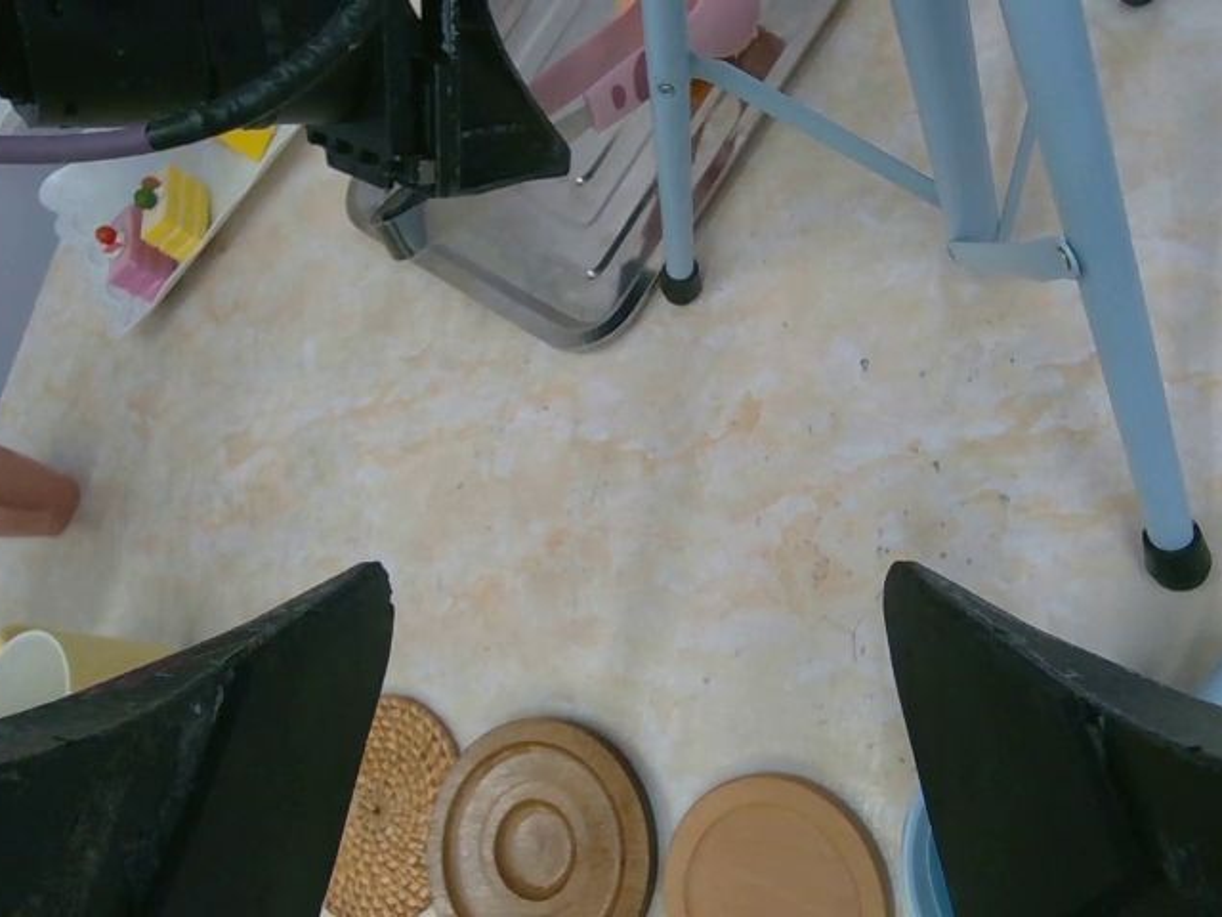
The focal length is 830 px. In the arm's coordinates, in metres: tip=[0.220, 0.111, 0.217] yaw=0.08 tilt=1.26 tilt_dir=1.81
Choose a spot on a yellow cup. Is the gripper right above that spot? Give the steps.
Yellow cup: pixel (48, 663)
Where the gripper would land: (877, 682)
Error right in the image ≈ -0.385 m
Error up in the image ≈ 0.016 m
Image right, in the arm's axes = (cos(yaw), sin(yaw)) = (cos(0.08), sin(0.08)) = (0.997, 0.080)
Image up, in the arm's axes = (-sin(yaw), cos(yaw)) = (-0.080, 0.997)
Move = error right × image right + error up × image up = -0.385 × (0.997, 0.080) + 0.016 × (-0.080, 0.997) = (-0.385, -0.015) m
Target = tip + move = (0.220, 0.111) + (-0.385, -0.015) = (-0.165, 0.096) m
Distance to move = √((-0.385)² + (-0.015)²) = 0.385 m
Lined up (within 0.02 m)? 0.385 ≥ 0.02, so no
